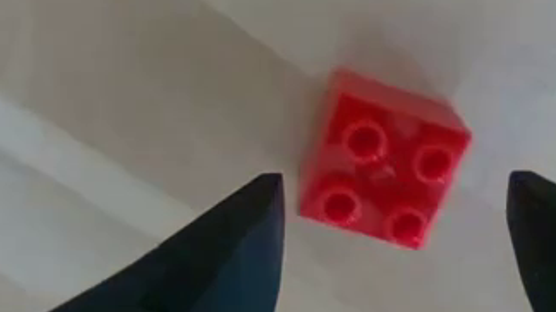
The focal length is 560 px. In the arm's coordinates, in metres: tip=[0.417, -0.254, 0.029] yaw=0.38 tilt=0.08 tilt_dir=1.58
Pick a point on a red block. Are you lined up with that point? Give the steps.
Red block: pixel (383, 179)
Where the gripper would land: (398, 164)
Error right in the image ≈ -0.004 m
Error up in the image ≈ -0.004 m
Image right, in the arm's axes = (cos(yaw), sin(yaw)) = (cos(0.38), sin(0.38)) = (0.929, 0.371)
Image up, in the arm's axes = (-sin(yaw), cos(yaw)) = (-0.371, 0.929)
Move = error right · image right + error up · image up = -0.004 · (0.929, 0.371) + (-0.004) · (-0.371, 0.929) = (-0.002, -0.005) m
Target = tip + move = (0.417, -0.254) + (-0.002, -0.005) = (0.415, -0.259) m
Distance to move = √((-0.002)² + (-0.005)²) = 0.005 m
Lined up (within 0.02 m)? 0.005 < 0.02, so yes
